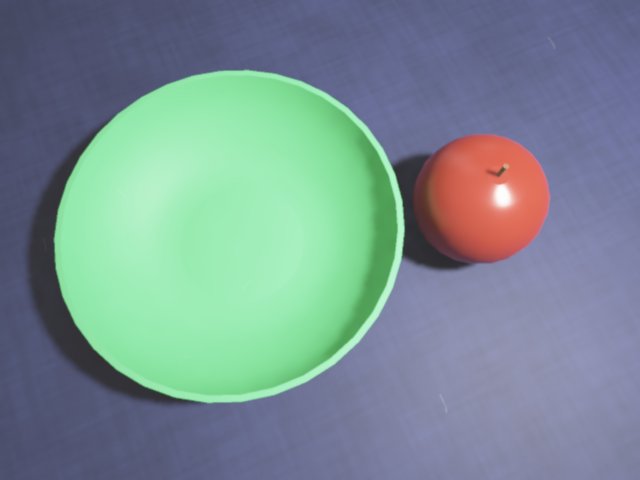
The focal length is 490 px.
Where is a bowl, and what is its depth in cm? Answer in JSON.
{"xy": [229, 236], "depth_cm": 29.5}
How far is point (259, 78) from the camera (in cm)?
28.0
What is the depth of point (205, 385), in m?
0.241
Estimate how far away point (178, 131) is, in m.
0.294
